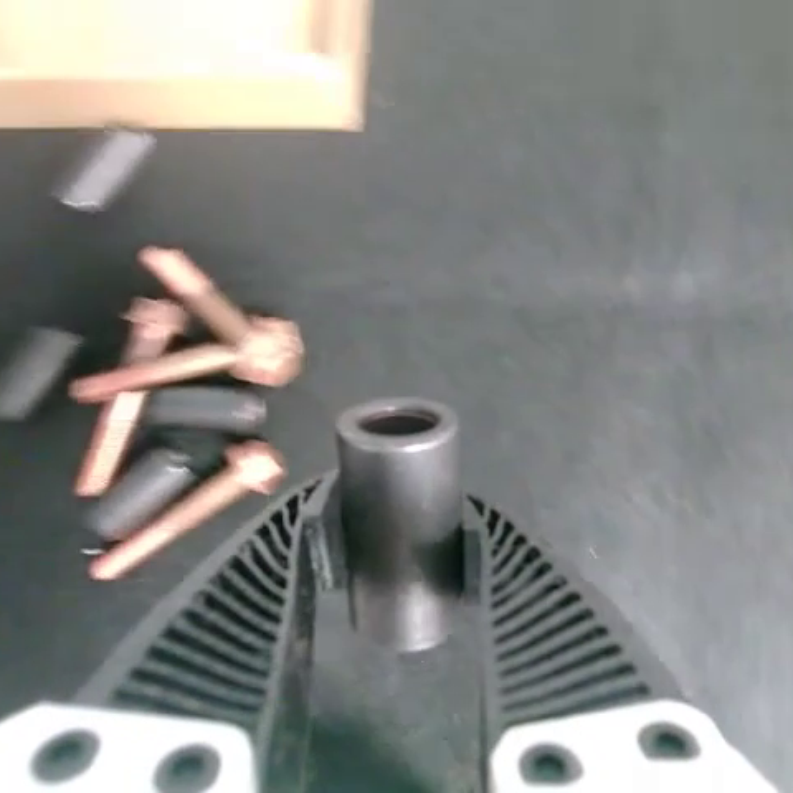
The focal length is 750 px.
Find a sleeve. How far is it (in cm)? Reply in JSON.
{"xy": [397, 463], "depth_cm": 11.6}
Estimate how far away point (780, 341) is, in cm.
29.2
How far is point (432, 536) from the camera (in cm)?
12.3
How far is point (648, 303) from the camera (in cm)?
29.4
